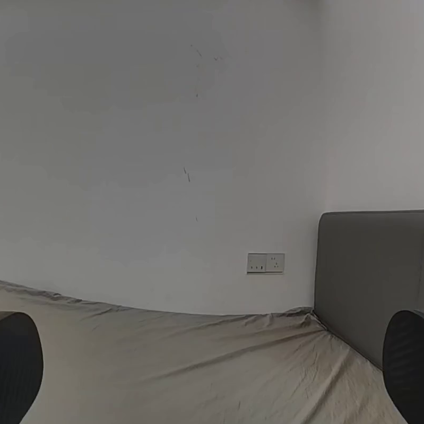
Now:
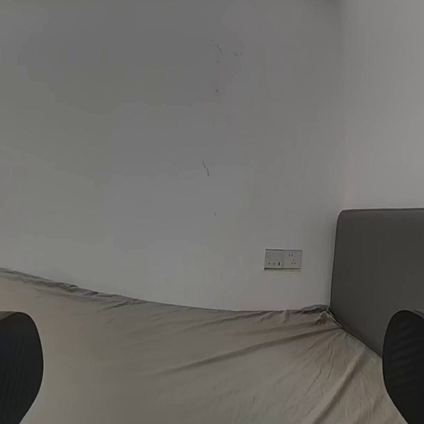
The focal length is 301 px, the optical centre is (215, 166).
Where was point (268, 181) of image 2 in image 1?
[249, 185]
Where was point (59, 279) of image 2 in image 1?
[43, 287]
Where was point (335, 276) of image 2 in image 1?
[318, 278]
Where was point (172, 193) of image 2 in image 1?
[153, 199]
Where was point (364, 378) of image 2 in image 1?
[349, 380]
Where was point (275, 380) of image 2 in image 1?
[260, 385]
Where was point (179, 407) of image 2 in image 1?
[165, 414]
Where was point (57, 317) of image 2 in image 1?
[41, 326]
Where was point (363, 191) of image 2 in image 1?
[344, 194]
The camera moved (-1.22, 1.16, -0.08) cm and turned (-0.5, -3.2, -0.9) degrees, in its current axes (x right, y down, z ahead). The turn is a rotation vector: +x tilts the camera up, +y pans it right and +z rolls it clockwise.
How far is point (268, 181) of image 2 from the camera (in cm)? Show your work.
Same point in image 1: (249, 185)
Lens distortion: small
Corrected for the turn = (249, 185) rotated by (0.5, 3.2, 0.9) degrees = (266, 183)
Shift in x = 266 − 268 = -2 px, too small to triangulate
Estimated depth ≈ 140.4 cm
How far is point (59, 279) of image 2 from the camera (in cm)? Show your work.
Same point in image 1: (43, 287)
Lens distortion: too large to triangulate
Estimated depth ≈ 131.6 cm
